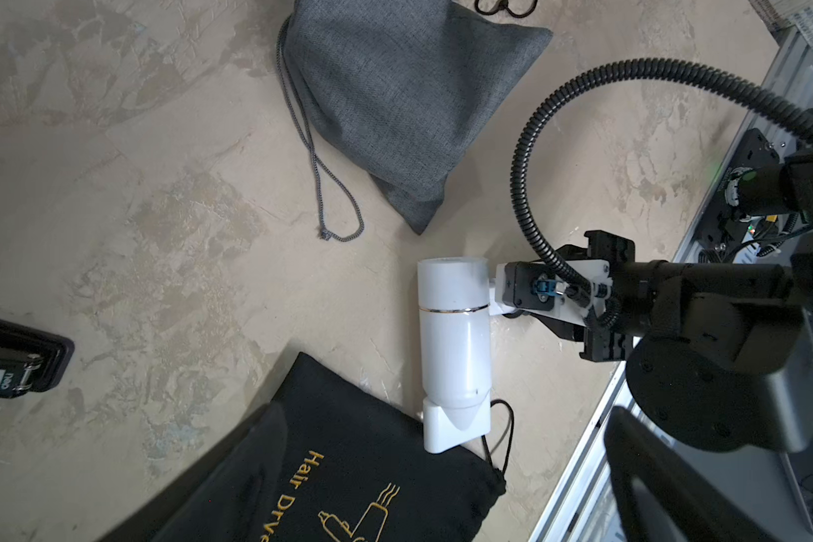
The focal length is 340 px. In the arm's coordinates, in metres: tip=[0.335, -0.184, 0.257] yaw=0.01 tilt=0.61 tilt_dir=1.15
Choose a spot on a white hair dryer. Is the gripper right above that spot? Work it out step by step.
White hair dryer: pixel (453, 336)
Going straight down, the gripper lands at: (377, 310)
Gap right in the picture ~ 0.059 m
Gap up in the picture ~ -0.017 m
Picture right, in the arm's axes = (cos(yaw), sin(yaw)) = (cos(0.01), sin(0.01)) = (1.000, 0.010)
Picture up, in the arm's axes = (-sin(yaw), cos(yaw)) = (-0.010, 1.000)
Move = gap right * picture right + gap up * picture up = 0.059 * (1.000, 0.010) + (-0.017) * (-0.010, 1.000) = (0.059, -0.016) m
Target = tip + move = (0.335, -0.184) + (0.059, -0.016) = (0.394, -0.200) m
Length of the move = sqrt(0.059**2 + (-0.016)**2) = 0.061 m
Lined up (within 0.02 m)? 0.061 >= 0.02, so no
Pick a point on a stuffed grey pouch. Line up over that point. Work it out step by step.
Stuffed grey pouch: pixel (398, 87)
Going straight down, the gripper lands at: (377, 310)
Gap right in the picture ~ 0.008 m
Gap up in the picture ~ 0.173 m
Picture right, in the arm's axes = (cos(yaw), sin(yaw)) = (cos(0.01), sin(0.01)) = (1.000, 0.010)
Picture up, in the arm's axes = (-sin(yaw), cos(yaw)) = (-0.010, 1.000)
Move = gap right * picture right + gap up * picture up = 0.008 * (1.000, 0.010) + 0.173 * (-0.010, 1.000) = (0.006, 0.173) m
Target = tip + move = (0.335, -0.184) + (0.006, 0.173) = (0.341, -0.011) m
Length of the move = sqrt(0.006**2 + 0.173**2) = 0.173 m
Already lined up (within 0.02 m)? 0.173 >= 0.02, so no
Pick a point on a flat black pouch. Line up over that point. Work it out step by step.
Flat black pouch: pixel (321, 472)
Going straight down, the gripper lands at: (377, 310)
Gap right in the picture ~ -0.048 m
Gap up in the picture ~ -0.129 m
Picture right, in the arm's axes = (cos(yaw), sin(yaw)) = (cos(0.01), sin(0.01)) = (1.000, 0.010)
Picture up, in the arm's axes = (-sin(yaw), cos(yaw)) = (-0.010, 1.000)
Move = gap right * picture right + gap up * picture up = -0.048 * (1.000, 0.010) + (-0.129) * (-0.010, 1.000) = (-0.047, -0.129) m
Target = tip + move = (0.335, -0.184) + (-0.047, -0.129) = (0.288, -0.313) m
Length of the move = sqrt((-0.047)**2 + (-0.129)**2) = 0.137 m
Already lined up (within 0.02 m)? 0.137 >= 0.02, so no
